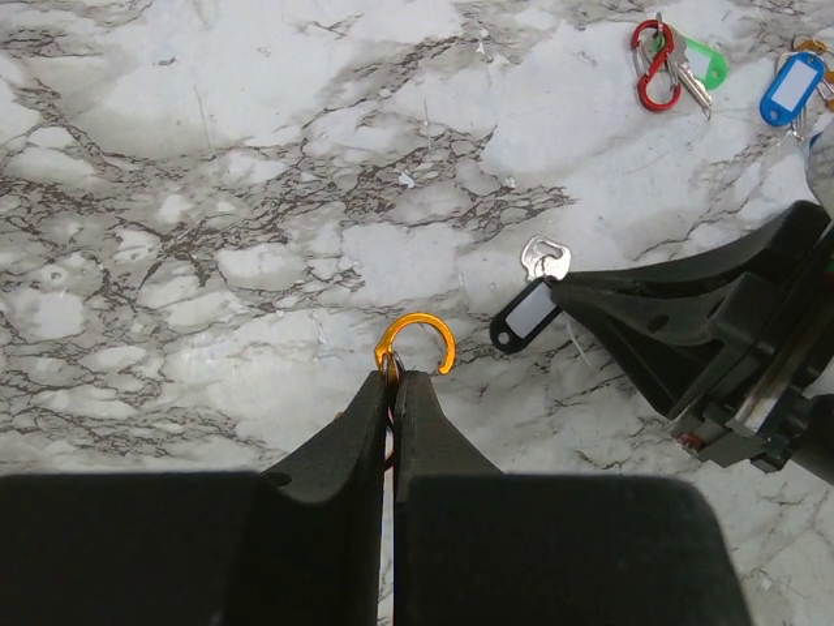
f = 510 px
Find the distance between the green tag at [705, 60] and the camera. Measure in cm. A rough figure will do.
30 centimetres
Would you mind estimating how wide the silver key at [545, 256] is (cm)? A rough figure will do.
3 centimetres
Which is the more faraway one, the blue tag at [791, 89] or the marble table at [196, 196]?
the blue tag
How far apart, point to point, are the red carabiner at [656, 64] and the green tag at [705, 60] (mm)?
38 millimetres
